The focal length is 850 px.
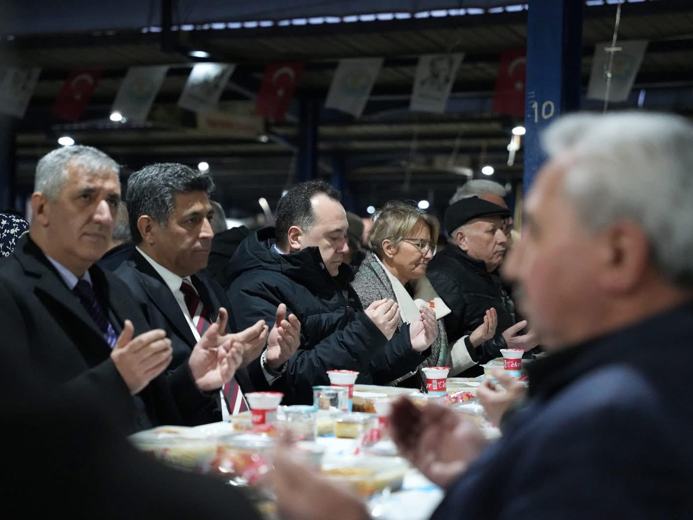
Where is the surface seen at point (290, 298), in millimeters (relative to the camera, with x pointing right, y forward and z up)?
(-273, 4131, -189)

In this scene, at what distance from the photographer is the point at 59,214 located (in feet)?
9.30

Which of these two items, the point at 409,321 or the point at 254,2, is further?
the point at 254,2

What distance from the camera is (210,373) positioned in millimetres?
3007

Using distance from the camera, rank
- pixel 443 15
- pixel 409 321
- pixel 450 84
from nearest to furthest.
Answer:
pixel 409 321, pixel 443 15, pixel 450 84

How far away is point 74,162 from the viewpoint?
290cm

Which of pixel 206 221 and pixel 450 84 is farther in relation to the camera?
pixel 450 84

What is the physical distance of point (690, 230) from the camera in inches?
45.3

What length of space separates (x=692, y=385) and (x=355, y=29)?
770 cm

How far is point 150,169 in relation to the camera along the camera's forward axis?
3709 mm

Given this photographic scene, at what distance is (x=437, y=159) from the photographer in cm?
1839

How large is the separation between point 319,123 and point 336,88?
2.55 metres

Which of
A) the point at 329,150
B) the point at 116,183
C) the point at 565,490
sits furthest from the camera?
the point at 329,150

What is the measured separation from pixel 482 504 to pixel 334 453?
1.14 meters

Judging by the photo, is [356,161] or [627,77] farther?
[356,161]

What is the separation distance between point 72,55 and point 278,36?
129 inches

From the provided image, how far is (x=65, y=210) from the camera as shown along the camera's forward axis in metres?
2.84

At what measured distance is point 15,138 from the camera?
13.8 metres

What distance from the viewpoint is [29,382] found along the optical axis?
0.73 metres

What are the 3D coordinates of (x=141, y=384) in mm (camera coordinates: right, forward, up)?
(-602, 2488, -365)

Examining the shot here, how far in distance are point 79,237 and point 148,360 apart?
23.4 inches

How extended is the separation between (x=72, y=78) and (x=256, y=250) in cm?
797

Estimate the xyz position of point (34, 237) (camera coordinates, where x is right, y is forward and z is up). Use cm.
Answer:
(-104, 283, 7)
